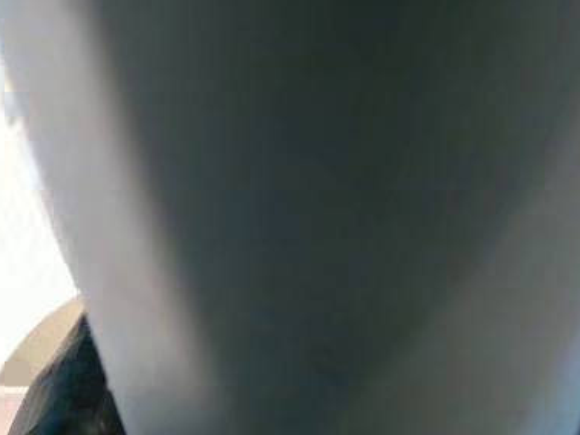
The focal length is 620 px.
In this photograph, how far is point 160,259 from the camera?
0.057 metres

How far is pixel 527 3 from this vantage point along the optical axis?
4.9 centimetres

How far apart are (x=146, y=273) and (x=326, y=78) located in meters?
0.026

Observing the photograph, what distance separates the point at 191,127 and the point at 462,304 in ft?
0.094

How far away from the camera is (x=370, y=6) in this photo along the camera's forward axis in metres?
0.043

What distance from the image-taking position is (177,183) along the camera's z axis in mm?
52

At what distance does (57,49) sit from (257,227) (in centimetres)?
2.4

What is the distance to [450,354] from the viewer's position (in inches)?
2.32

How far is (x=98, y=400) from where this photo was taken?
6.5cm

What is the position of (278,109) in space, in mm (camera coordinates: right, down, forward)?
(-1, -8, 47)

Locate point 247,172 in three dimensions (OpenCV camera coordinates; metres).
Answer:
(-0.003, -0.004, 0.050)

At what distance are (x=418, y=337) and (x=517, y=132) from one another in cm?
2.0

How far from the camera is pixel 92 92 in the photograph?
0.052m

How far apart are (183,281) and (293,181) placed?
0.015m

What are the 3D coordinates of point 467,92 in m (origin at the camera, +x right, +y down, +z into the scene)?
(0.014, -0.010, 0.049)

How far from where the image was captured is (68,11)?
0.050 m

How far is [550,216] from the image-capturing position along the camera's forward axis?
0.209ft
